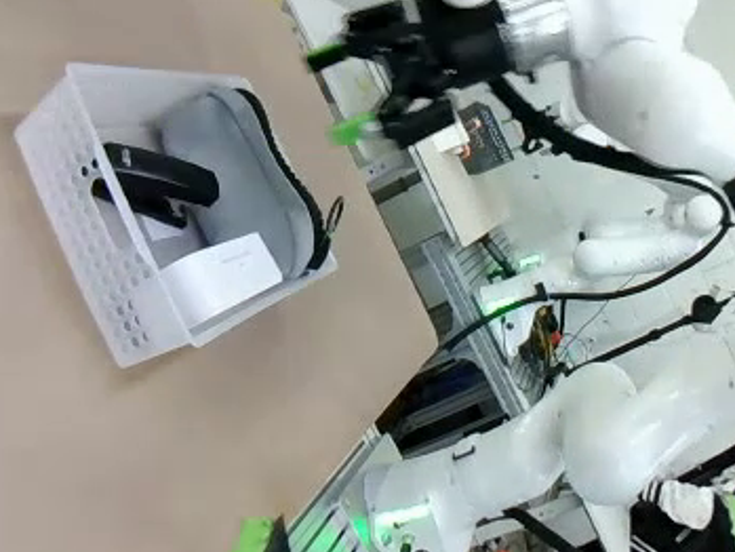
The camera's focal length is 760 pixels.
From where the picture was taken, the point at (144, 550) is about 46.7 cm away.
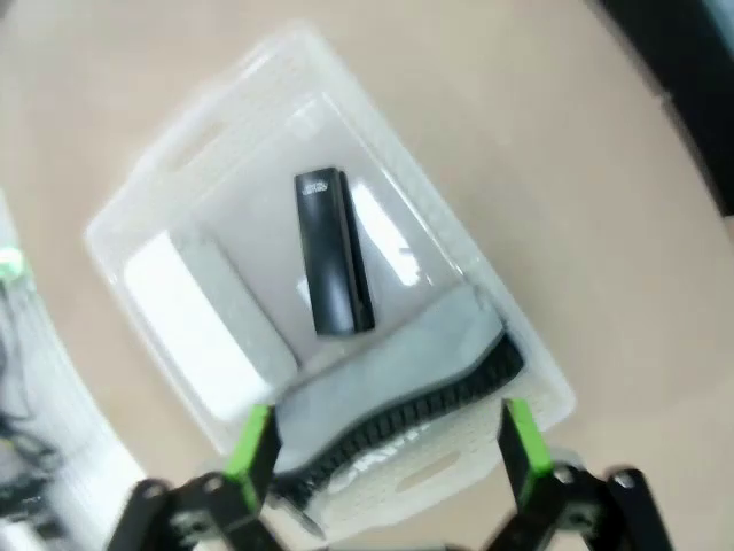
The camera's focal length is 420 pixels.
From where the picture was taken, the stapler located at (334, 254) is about 26.6 cm away.
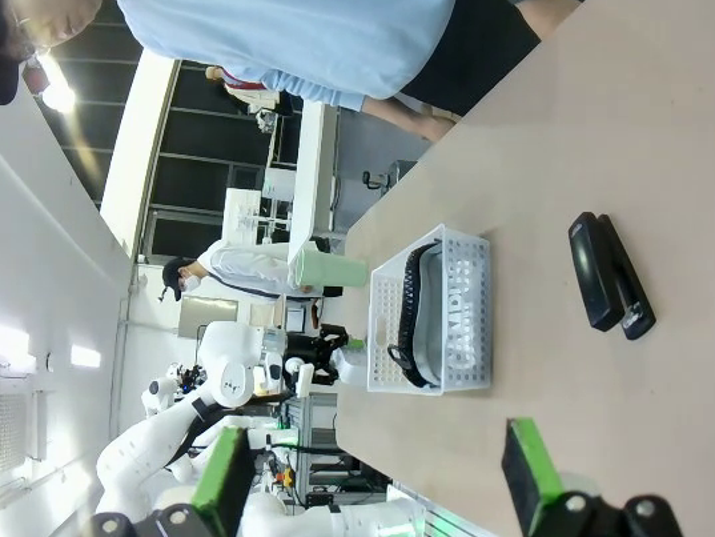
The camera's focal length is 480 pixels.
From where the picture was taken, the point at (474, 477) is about 57.3 cm away.
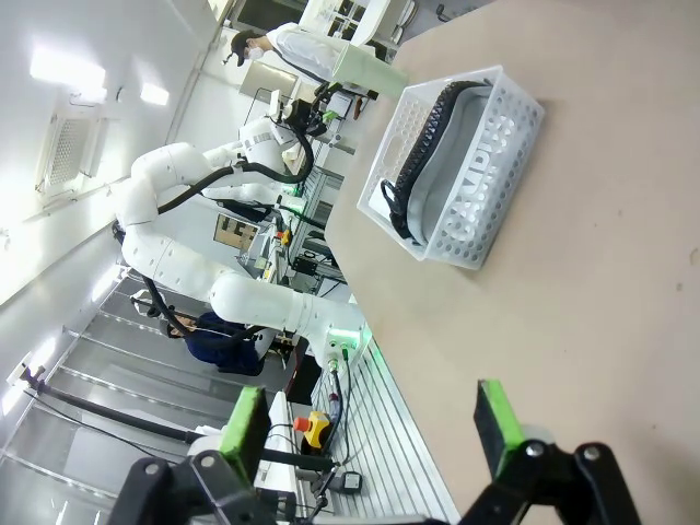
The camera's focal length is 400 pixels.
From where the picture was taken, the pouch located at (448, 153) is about 40.4 cm away.
